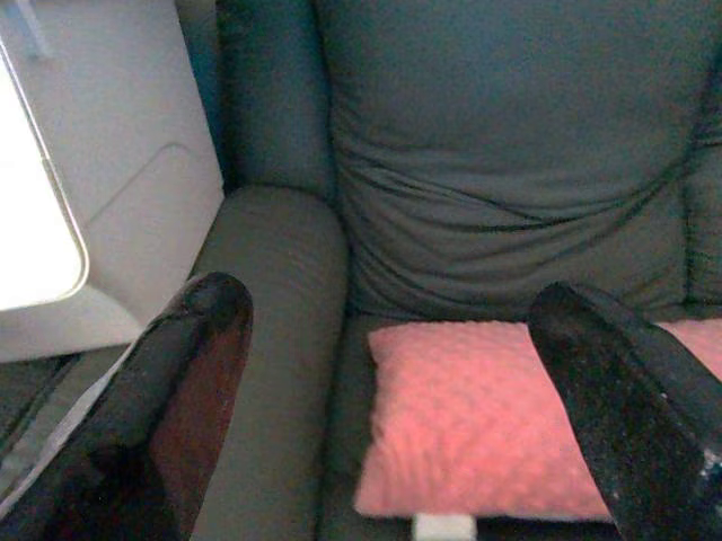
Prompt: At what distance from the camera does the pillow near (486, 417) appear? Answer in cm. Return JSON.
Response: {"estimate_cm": 37.0}

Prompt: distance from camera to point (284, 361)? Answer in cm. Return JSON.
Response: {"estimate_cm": 41.9}

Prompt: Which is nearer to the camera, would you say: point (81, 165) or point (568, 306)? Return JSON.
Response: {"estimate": "point (568, 306)"}

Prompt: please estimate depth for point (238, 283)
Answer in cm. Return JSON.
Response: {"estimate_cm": 9.5}

